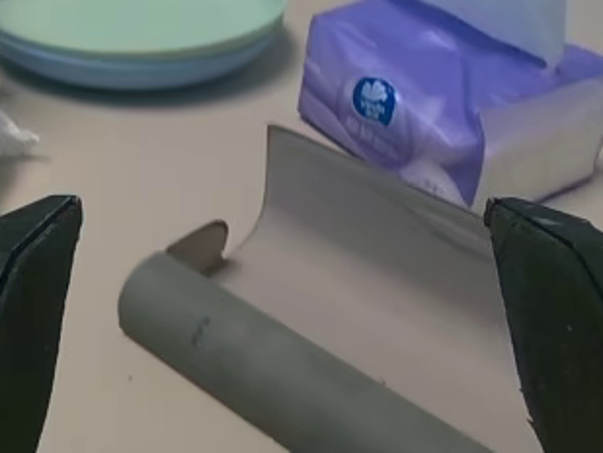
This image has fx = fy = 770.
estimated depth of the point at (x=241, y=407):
0.243 m
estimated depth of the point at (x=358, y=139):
0.370 m
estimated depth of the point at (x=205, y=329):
0.245 m
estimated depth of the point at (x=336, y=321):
0.275 m
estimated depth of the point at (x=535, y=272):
0.111 m
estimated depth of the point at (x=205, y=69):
0.395 m
